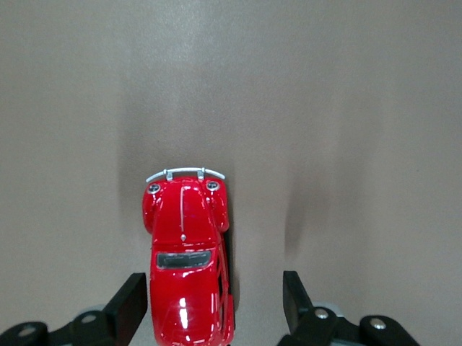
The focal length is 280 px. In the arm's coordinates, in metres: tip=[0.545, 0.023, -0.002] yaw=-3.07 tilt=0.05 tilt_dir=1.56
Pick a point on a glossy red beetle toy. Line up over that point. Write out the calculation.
Glossy red beetle toy: at (185, 205)
Spot straight below the gripper: (215, 281)
Error right in the picture ≈ -0.012 m
Error up in the picture ≈ 0.051 m
Picture right, in the arm's axes = (cos(yaw), sin(yaw)) = (cos(-3.07), sin(-3.07)) = (-0.997, -0.072)
Picture up, in the arm's axes = (-sin(yaw), cos(yaw)) = (0.072, -0.997)
Move = error right × picture right + error up × picture up = -0.012 × (-0.997, -0.072) + 0.051 × (0.072, -0.997) = (0.016, -0.050) m
Goal = tip + move = (0.545, 0.023) + (0.016, -0.050) = (0.561, -0.027) m
Length of the move = √(0.016² + (-0.050)²) = 0.052 m
Lined up before the move (within 0.02 m)? 0.052 ≥ 0.02, so no
